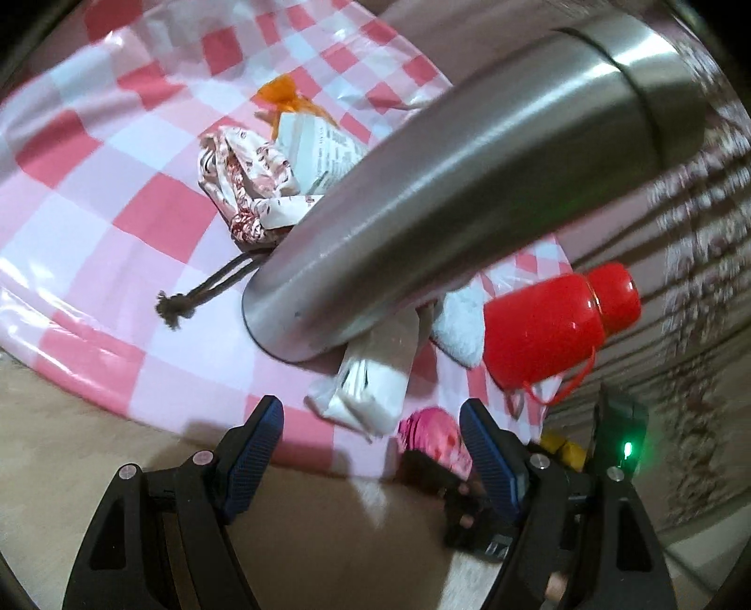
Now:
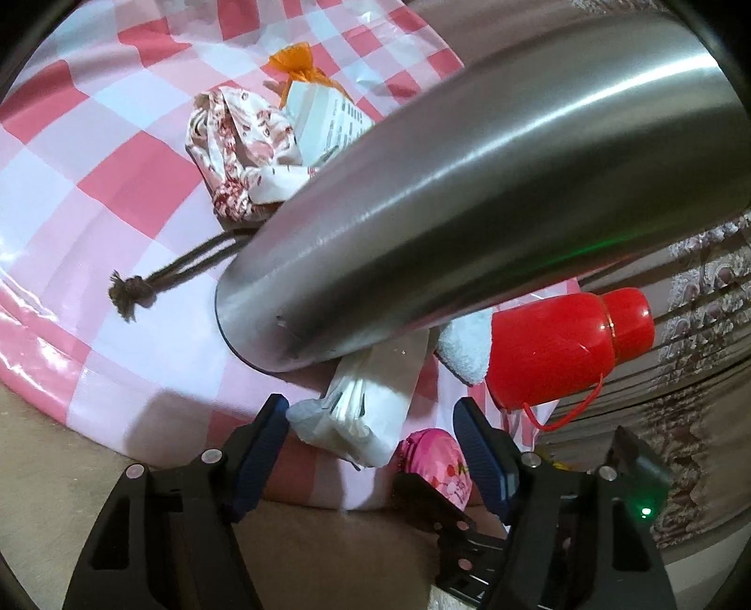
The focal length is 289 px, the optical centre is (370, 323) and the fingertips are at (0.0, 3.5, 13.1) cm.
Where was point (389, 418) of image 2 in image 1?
[390, 390]
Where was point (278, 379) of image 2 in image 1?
[297, 368]
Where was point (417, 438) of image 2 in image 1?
[418, 415]
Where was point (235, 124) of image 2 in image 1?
[239, 161]
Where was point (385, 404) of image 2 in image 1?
[386, 378]
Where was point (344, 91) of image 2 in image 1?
[327, 115]
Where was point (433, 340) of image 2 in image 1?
[426, 326]
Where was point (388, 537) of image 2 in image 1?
[399, 502]
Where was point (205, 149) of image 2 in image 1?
[217, 185]
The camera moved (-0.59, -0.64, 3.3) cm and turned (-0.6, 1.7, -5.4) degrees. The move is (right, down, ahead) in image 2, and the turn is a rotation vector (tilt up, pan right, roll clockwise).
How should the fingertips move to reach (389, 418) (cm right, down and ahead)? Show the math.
In image 1: (390, 390)
Lens distortion: too large to triangulate
Estimated depth ≈ 12.7 cm
Right of the camera = (x − centre x) × depth ÷ focal length = (389 − 370) × 12.7 ÷ 289 = 0.8 cm
Down from the camera = (y − centre y) × depth ÷ focal length = (418 − 323) × 12.7 ÷ 289 = 4.2 cm
Offset = (right, down, depth) − fingertips = (0.8, 4.2, 12.7) − (0.0, 3.5, 13.1) = (0.8, 0.7, -0.4) cm
Would the fingertips close on that exact spot? yes
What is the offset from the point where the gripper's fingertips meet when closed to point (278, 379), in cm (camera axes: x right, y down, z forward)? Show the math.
In image 1: (297, 368)
Lens distortion: too large to triangulate
Estimated depth ≈ 13.0 cm
Right of the camera ≈ -4.4 cm
Down from the camera ≈ 2.7 cm
Offset = (right, down, depth) − fingertips = (-4.4, 2.7, 13.0) − (0.0, 3.5, 13.1) = (-4.4, -0.8, -0.1) cm
Would the fingertips close on that exact spot? maybe
